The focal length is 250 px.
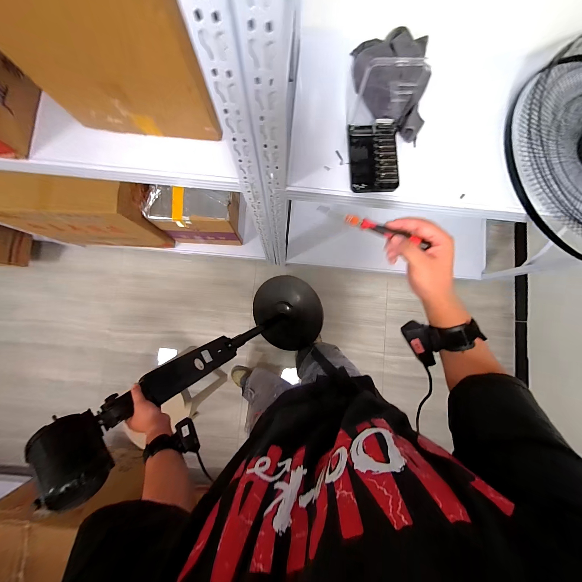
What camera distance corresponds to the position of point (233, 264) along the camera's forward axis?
1.429 metres

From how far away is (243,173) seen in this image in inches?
20.83

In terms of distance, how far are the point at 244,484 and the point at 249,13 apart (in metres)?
0.502

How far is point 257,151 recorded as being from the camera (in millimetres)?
451

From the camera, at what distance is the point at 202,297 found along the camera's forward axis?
4.785ft

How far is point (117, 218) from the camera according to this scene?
0.951 meters

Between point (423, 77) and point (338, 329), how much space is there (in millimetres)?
1161

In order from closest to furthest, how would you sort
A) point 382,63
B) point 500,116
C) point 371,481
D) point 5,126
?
point 371,481
point 382,63
point 5,126
point 500,116

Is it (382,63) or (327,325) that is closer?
(382,63)

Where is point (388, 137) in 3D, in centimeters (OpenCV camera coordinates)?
(22.5, -35.6, 56.7)

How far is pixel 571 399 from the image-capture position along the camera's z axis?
1120mm

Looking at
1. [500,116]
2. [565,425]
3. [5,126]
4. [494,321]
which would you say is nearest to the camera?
[5,126]

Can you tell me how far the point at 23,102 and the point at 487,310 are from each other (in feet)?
6.803

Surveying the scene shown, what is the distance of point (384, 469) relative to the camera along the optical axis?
236 mm

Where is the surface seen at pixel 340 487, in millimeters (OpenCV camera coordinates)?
(47, 186, 232)

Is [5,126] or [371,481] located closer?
[371,481]

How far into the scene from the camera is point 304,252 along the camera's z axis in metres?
1.355

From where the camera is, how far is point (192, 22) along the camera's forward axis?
261 millimetres

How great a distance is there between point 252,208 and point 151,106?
305mm

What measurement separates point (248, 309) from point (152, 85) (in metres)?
1.044

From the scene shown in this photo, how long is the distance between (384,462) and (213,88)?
19.57 inches

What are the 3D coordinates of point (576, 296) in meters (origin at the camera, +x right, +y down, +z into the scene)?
(1.278, 0.024, 1.096)

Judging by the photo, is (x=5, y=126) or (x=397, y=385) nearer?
(x=5, y=126)
